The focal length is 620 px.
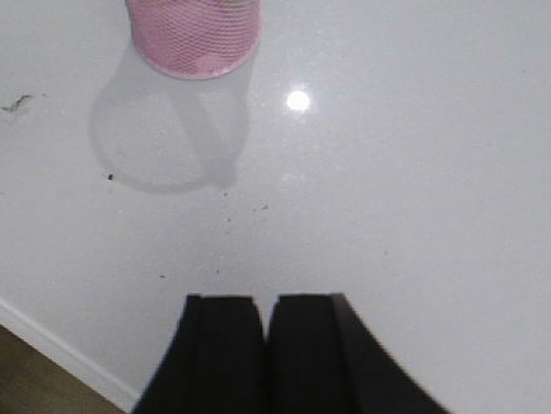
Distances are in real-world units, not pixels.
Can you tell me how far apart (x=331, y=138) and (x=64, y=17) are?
7.33 inches

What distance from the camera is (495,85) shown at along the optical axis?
1.263 ft

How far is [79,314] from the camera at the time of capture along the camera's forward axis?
31.7 centimetres

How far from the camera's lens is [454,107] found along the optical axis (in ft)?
1.237

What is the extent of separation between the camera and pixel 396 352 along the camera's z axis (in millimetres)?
318

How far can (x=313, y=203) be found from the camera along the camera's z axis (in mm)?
347

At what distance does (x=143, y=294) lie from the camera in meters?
0.322

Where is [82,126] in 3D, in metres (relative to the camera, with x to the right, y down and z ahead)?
(-0.112, -0.046, 0.359)

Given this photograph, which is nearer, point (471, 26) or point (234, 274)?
point (234, 274)

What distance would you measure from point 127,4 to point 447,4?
0.678 feet

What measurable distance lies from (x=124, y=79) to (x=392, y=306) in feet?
0.666

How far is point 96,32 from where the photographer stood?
0.385 meters

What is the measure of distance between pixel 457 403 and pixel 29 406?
0.835m

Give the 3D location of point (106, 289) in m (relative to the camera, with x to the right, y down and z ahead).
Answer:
(-0.087, 0.042, 0.322)

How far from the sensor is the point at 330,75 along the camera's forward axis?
38.2 cm

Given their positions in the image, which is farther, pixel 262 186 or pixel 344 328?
pixel 262 186

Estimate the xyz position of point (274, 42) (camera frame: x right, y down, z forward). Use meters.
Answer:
(-0.001, -0.103, 0.389)

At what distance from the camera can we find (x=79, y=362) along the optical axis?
0.308 metres

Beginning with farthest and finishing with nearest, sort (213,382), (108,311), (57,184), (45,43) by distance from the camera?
1. (45,43)
2. (57,184)
3. (108,311)
4. (213,382)

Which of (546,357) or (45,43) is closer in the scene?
(546,357)

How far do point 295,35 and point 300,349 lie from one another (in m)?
0.320

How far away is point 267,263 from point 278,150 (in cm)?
6.7

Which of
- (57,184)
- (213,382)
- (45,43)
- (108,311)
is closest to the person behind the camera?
(213,382)
